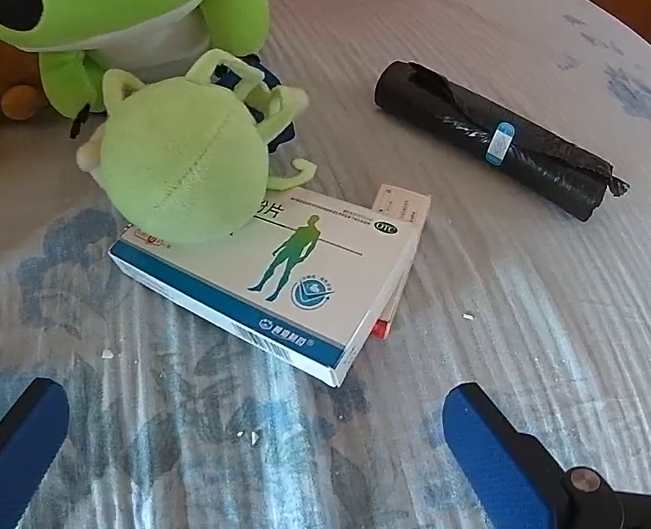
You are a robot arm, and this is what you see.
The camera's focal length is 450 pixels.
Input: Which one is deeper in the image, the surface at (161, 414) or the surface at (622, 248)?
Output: surface at (622, 248)
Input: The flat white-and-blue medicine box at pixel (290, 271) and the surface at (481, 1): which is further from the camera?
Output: surface at (481, 1)
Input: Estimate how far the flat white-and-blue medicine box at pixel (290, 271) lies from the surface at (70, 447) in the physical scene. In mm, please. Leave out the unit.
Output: 121
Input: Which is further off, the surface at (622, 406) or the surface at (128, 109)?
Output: surface at (622, 406)
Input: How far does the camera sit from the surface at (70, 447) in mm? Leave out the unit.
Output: 158
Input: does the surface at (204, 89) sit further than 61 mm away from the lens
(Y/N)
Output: Y
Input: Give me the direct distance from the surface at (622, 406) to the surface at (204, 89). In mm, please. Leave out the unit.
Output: 234
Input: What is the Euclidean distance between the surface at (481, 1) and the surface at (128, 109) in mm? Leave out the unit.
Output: 394
